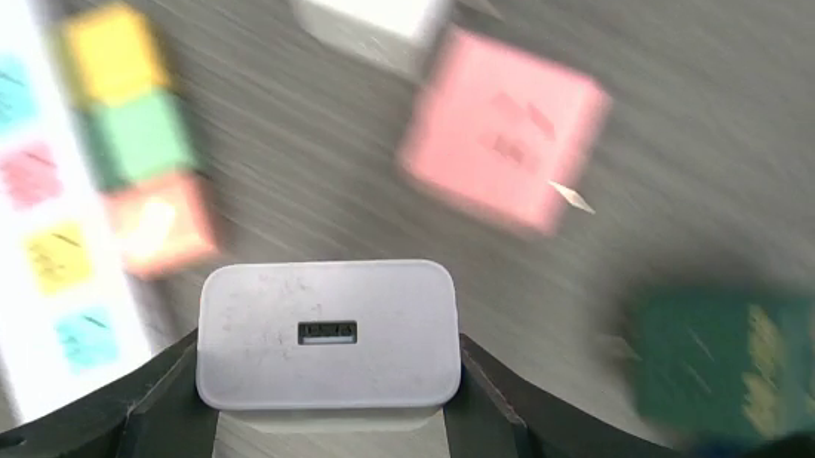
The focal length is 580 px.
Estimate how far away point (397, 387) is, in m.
0.12
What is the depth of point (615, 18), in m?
0.27
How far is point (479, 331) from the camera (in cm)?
28.1
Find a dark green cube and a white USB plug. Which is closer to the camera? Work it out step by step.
Dark green cube: at (726, 365), depth: about 20.3 cm
White USB plug: at (328, 335), depth: about 11.9 cm
Depths: 11.9 < 20.3
Closer to the camera: white USB plug
